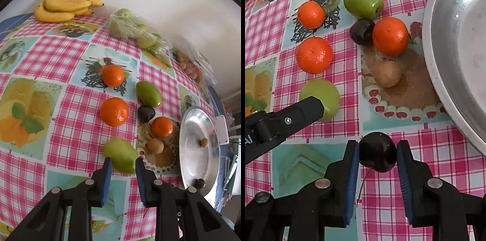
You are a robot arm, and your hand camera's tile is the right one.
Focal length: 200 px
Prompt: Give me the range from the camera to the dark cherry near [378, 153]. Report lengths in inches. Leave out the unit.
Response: 4.6

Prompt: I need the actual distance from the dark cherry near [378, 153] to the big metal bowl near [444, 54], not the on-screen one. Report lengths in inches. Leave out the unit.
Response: 3.9

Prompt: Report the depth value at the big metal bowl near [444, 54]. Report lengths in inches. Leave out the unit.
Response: 6.3

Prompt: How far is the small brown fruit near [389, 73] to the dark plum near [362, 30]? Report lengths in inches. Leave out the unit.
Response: 2.3

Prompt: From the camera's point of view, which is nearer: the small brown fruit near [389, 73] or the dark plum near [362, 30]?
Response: small brown fruit

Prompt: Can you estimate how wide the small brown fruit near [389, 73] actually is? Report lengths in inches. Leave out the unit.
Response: 0.9

